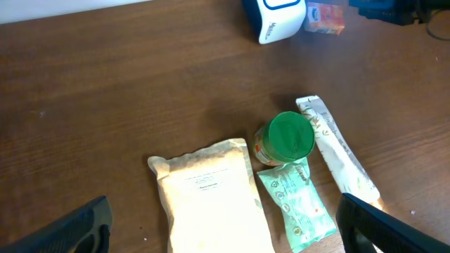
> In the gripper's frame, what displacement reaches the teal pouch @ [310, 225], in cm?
Go 12.1 centimeters right, 19.5 centimeters down and 15.6 centimeters forward.
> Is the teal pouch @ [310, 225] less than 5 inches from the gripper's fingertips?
No
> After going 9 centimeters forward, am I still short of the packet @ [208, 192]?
Yes
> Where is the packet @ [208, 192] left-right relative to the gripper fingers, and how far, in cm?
Something like 2.4 centimeters left.
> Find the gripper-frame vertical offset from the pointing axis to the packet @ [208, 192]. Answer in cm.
In the end effector's frame, the vertical correction needed to align with the packet @ [208, 192] is 15.4 centimeters down.
